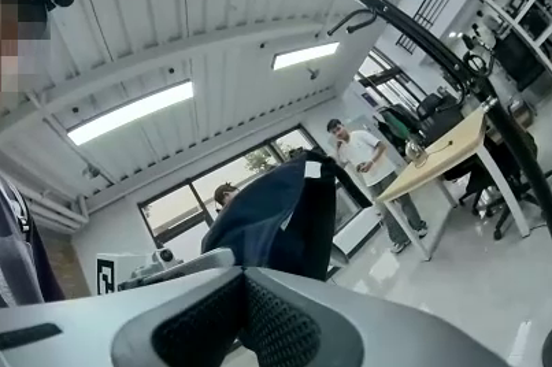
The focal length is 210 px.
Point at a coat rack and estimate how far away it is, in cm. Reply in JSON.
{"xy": [422, 37], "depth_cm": 40.1}
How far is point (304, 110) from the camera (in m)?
4.59
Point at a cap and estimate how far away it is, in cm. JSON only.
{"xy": [271, 207], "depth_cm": 20.2}
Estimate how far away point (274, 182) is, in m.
0.22
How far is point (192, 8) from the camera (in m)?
1.59
